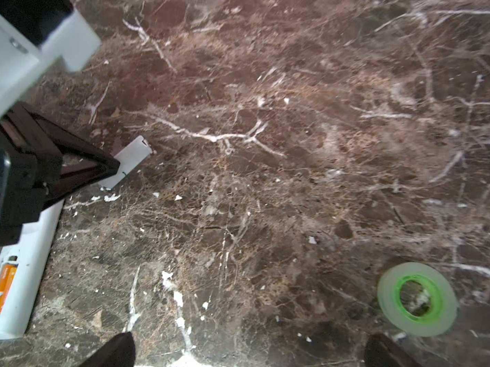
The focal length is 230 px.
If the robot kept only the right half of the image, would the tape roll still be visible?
yes
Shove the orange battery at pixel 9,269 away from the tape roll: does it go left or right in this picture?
left
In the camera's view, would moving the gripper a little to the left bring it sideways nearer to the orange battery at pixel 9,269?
yes
